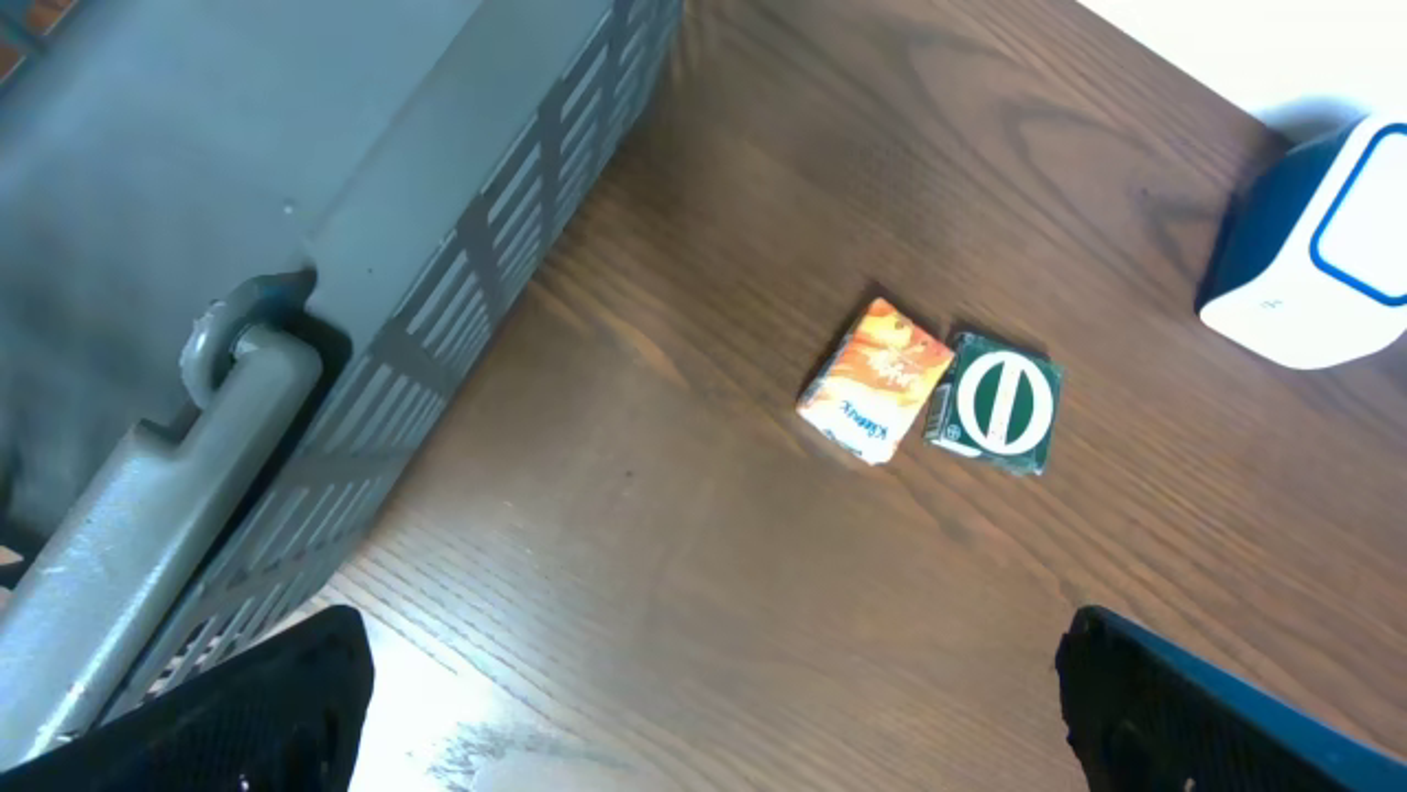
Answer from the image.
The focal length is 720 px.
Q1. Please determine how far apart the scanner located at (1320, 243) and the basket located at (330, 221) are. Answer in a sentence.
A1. It's about 0.477m.

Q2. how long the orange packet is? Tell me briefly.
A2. Around 0.076m long.

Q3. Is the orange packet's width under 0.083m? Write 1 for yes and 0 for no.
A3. 1

